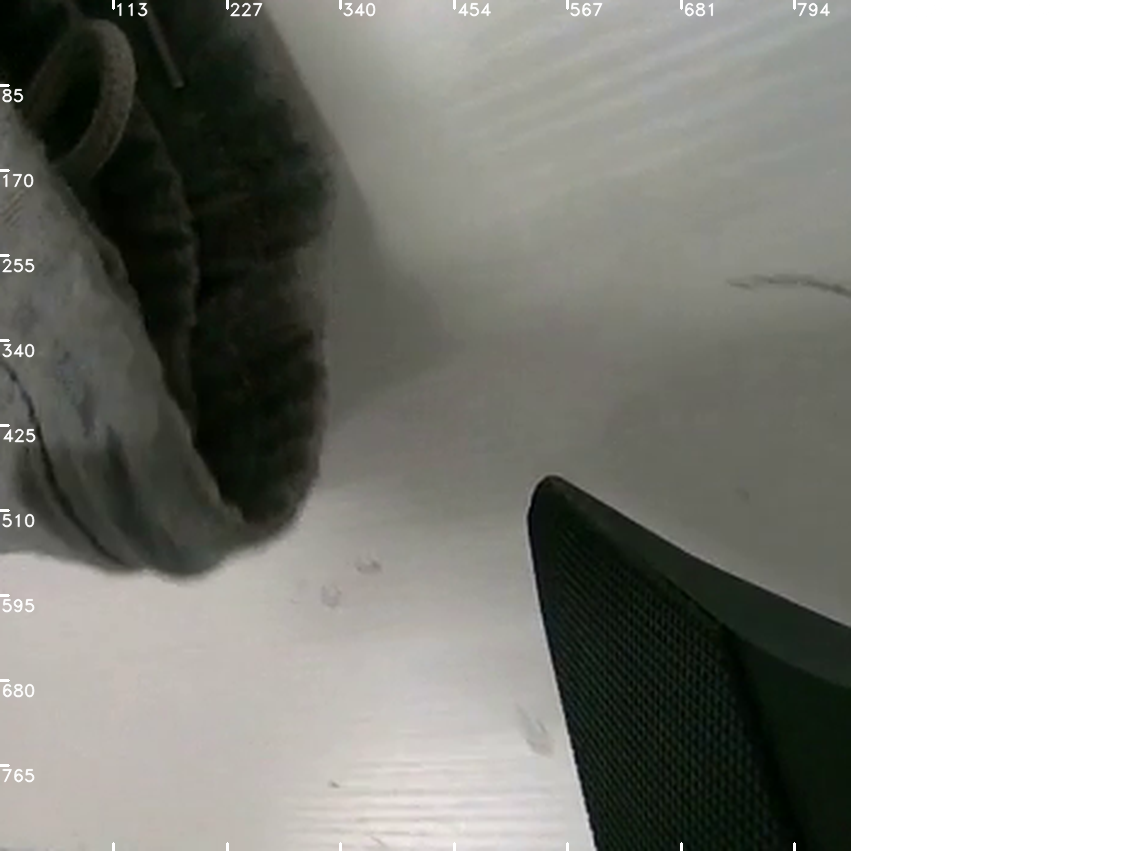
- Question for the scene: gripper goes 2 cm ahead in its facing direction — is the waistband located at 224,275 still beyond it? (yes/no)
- Yes
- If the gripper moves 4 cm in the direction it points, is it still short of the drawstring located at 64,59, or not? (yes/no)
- Yes
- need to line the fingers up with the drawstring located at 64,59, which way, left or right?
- Left
